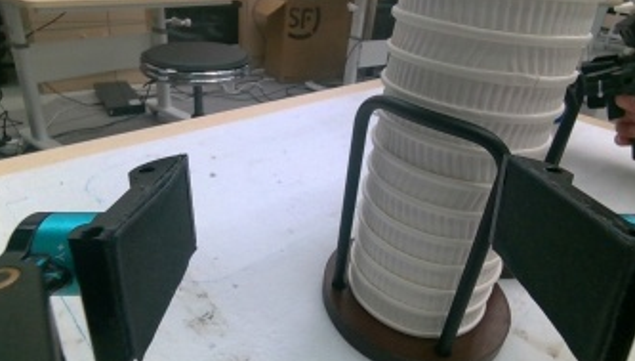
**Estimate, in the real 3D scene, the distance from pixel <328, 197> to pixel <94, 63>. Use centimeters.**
Approx. 176.5 centimeters.

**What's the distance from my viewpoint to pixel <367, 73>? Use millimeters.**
Approx. 2629 millimeters.

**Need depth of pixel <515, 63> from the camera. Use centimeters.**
Approx. 14.6 centimeters.

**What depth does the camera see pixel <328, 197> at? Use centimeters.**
Approx. 34.7 centimeters.

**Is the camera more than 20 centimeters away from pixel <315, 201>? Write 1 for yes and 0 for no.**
1

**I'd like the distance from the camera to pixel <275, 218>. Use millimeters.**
Approx. 315 millimeters.

